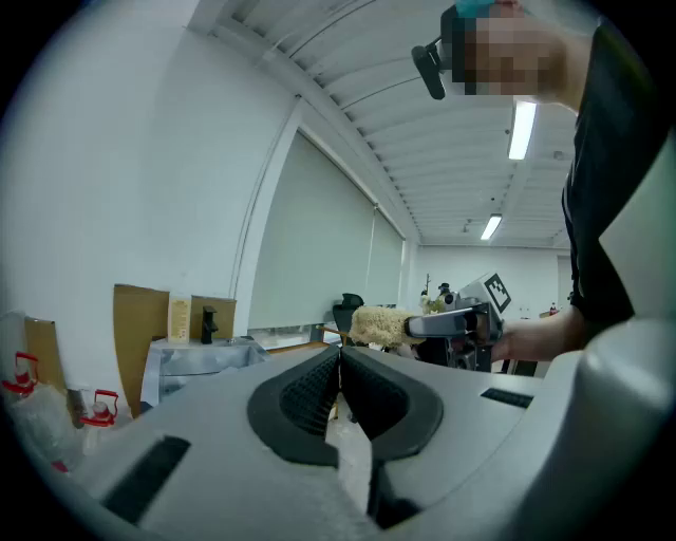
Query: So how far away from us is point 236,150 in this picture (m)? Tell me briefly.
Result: 0.72 m, roughly.
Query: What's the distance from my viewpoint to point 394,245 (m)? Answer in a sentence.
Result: It's about 3.46 m away.
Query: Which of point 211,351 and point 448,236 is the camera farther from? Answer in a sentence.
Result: My answer is point 448,236.
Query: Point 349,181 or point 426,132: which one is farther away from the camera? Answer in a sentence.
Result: I think point 349,181.
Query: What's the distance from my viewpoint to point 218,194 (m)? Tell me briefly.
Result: Roughly 0.69 m.
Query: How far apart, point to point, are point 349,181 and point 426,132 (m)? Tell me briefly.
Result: 1.15 m
